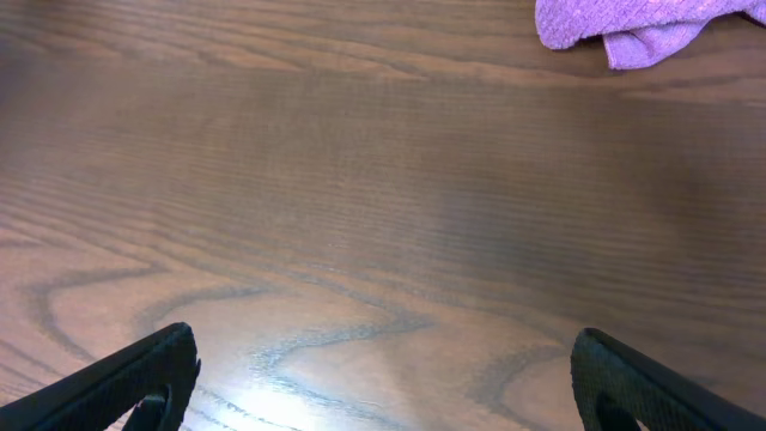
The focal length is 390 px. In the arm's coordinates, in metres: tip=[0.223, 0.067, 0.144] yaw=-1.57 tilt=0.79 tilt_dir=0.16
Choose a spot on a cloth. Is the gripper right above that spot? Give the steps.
Cloth: pixel (648, 28)
Spot straight below the gripper: (418, 356)
Gap right in the picture ≈ 0.162 m
Gap up in the picture ≈ 0.211 m
Picture right, in the arm's axes = (cos(yaw), sin(yaw)) = (cos(-1.57), sin(-1.57)) = (0.001, -1.000)
Picture up, in the arm's axes = (-sin(yaw), cos(yaw)) = (1.000, 0.001)
Move = gap right × picture right + gap up × picture up = 0.162 × (0.001, -1.000) + 0.211 × (1.000, 0.001) = (0.211, -0.162) m
Goal = tip + move = (0.223, 0.067) + (0.211, -0.162) = (0.434, -0.095) m
Length of the move = √(0.211² + (-0.162)²) = 0.266 m
Lined up (within 0.02 m)? 0.266 ≥ 0.02, so no
